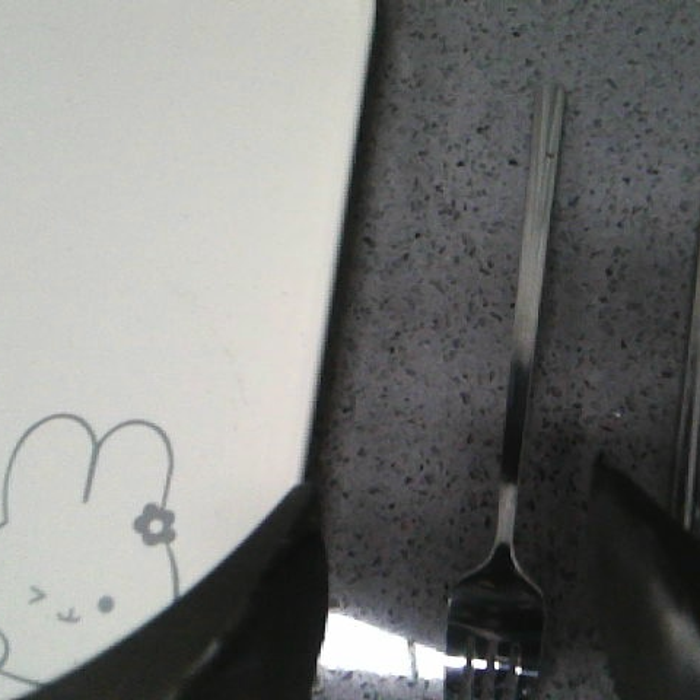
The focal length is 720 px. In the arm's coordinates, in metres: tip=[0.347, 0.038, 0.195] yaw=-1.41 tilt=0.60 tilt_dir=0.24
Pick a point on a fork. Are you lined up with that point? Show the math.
Fork: at (495, 604)
Where the gripper would land if lowered vertically: (476, 519)
Offset right in the image ≈ 0.004 m
Offset up in the image ≈ -0.019 m
Image right, in the arm's axes = (cos(yaw), sin(yaw)) = (cos(-1.41), sin(-1.41)) = (0.160, -0.987)
Image up, in the arm's axes = (-sin(yaw), cos(yaw)) = (0.987, 0.160)
Move = offset right × image right + offset up × image up = 0.004 × (0.160, -0.987) + (-0.019) × (0.987, 0.160) = (-0.018, -0.007) m
Goal = tip + move = (0.347, 0.038) + (-0.018, -0.007) = (0.329, 0.031) m
Distance to move = √((-0.018)² + (-0.007)²) = 0.019 m
Lined up (within 0.02 m)? 0.019 < 0.02, so yes
